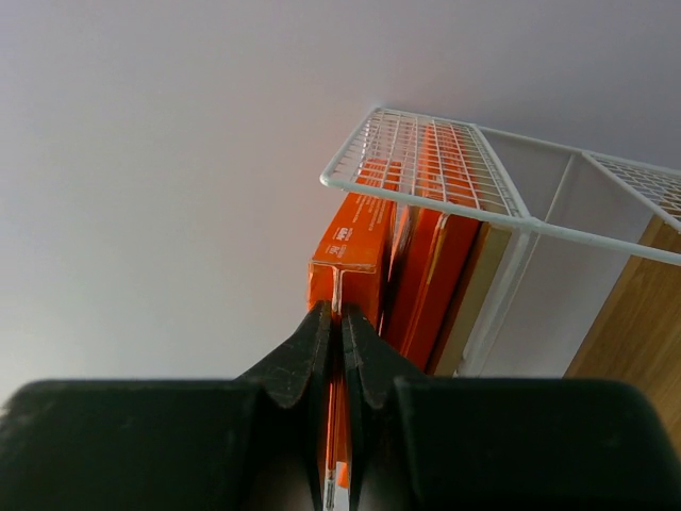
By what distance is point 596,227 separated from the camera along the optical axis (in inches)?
13.40

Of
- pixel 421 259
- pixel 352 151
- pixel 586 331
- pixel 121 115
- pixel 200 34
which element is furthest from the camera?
pixel 586 331

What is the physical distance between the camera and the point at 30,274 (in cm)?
44.0

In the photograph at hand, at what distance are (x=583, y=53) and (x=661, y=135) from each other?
0.086 metres

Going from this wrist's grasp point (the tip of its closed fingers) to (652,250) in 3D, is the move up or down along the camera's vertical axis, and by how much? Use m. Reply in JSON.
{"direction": "up", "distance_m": 0.020}

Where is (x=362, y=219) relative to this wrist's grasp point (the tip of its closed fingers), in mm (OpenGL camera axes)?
(13, 33, -28)

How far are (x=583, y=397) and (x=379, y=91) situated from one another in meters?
0.312

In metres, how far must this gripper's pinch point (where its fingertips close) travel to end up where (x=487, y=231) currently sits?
0.068

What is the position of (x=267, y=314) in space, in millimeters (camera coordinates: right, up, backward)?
(-72, -62, -428)

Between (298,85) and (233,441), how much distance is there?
1.050 ft

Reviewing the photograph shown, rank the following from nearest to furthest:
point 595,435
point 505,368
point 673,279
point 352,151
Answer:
point 595,435
point 352,151
point 673,279
point 505,368

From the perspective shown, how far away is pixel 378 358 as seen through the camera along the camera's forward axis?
0.091m

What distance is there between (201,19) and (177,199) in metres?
0.148

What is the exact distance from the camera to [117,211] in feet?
1.273

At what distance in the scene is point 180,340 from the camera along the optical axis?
460 mm

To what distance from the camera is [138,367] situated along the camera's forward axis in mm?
494

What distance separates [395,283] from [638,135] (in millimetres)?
246

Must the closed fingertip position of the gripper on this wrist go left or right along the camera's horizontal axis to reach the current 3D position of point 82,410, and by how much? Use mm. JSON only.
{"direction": "left", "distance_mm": 17}

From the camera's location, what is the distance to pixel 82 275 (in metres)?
0.431

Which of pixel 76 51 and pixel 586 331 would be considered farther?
pixel 586 331

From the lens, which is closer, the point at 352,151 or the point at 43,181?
the point at 352,151

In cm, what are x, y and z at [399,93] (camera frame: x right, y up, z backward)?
(4.6, 12.0, -31.3)

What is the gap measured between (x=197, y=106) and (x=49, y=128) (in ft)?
0.456

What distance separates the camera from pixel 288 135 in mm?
337

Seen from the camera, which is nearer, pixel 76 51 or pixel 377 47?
pixel 377 47

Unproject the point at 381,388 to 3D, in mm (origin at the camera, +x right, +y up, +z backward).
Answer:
(8, -24, -74)

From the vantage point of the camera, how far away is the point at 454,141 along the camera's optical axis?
0.266 metres
